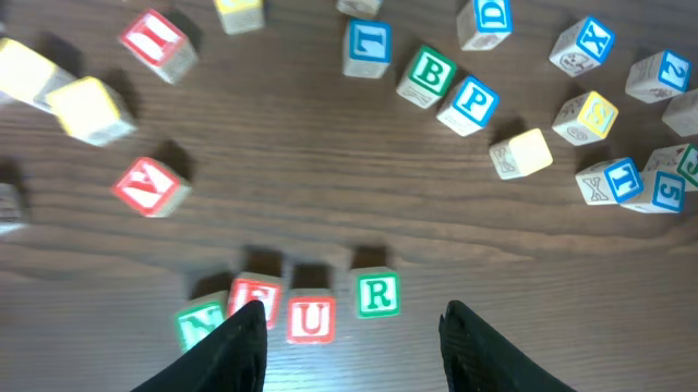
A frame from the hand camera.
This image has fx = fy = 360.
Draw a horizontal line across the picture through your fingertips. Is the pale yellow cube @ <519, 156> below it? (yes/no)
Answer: No.
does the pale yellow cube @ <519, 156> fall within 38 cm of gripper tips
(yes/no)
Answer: Yes.
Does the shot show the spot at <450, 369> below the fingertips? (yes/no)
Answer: Yes.
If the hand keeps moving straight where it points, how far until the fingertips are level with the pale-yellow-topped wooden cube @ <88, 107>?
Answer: Around 0.150 m.
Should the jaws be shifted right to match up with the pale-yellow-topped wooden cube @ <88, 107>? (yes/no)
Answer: No.
